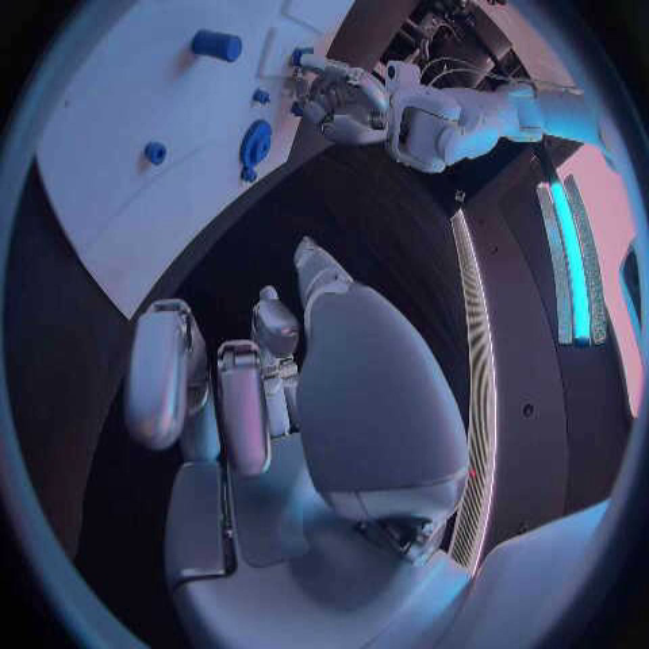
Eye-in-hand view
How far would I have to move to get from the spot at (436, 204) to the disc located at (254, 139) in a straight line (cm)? Approx. 270.5 centimeters.
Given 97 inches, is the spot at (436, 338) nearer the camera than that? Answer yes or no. Yes.
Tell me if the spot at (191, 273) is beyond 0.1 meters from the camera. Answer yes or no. Yes.
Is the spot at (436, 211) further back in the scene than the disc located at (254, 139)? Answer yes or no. Yes.
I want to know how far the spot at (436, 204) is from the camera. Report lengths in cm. Approx. 199.5 centimeters.
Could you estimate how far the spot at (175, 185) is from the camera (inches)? Approx. 5.2 inches.
